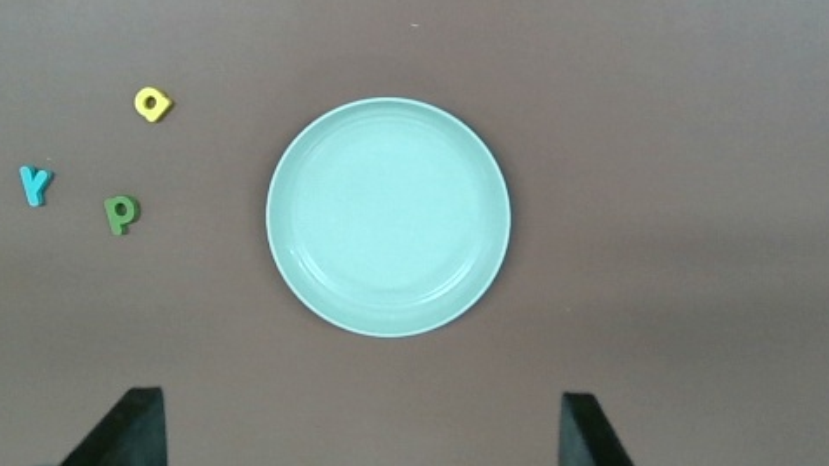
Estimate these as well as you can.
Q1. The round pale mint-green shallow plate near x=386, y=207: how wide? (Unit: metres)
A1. Roughly 0.199 m.

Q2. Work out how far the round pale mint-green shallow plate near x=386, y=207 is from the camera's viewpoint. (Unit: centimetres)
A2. Roughly 56.7 cm.

